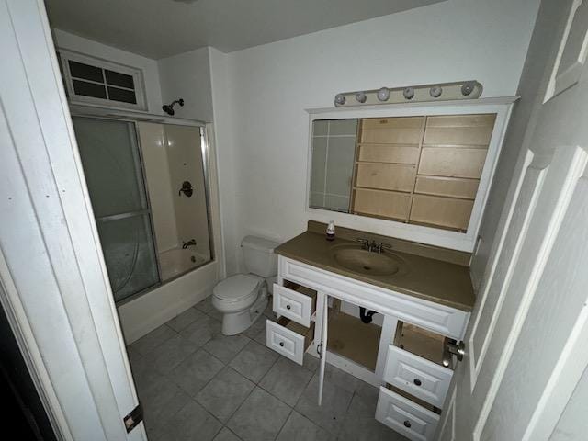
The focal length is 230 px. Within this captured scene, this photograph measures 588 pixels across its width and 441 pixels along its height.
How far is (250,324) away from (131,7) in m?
2.34

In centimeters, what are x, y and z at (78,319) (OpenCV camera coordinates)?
(-36, 16, 38)

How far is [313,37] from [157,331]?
8.35 feet

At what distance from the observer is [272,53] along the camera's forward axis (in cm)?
177

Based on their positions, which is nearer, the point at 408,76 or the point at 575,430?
the point at 575,430

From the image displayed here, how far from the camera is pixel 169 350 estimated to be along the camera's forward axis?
1.75 m

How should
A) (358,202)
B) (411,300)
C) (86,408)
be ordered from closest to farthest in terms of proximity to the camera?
(86,408) → (411,300) → (358,202)

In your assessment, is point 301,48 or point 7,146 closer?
point 7,146

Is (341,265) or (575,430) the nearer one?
(575,430)

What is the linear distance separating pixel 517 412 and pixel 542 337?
13 centimetres

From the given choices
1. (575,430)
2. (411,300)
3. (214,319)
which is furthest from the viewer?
(214,319)

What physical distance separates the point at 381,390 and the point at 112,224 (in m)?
2.12

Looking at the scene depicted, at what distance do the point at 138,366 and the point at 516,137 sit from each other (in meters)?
2.53

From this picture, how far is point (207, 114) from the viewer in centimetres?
203

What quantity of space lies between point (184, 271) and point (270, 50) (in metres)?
2.05

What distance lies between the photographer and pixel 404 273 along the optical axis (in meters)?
1.31

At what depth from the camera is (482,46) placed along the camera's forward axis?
116 cm

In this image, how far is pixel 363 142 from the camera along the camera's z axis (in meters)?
1.59

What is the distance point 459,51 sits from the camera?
1218 millimetres

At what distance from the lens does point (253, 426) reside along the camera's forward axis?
129 centimetres

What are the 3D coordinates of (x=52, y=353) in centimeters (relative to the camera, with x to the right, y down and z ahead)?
(-38, 21, 36)

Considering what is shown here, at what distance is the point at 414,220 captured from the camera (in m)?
1.51

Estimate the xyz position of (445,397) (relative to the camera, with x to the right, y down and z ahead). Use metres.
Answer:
(0.70, 0.82, 1.07)
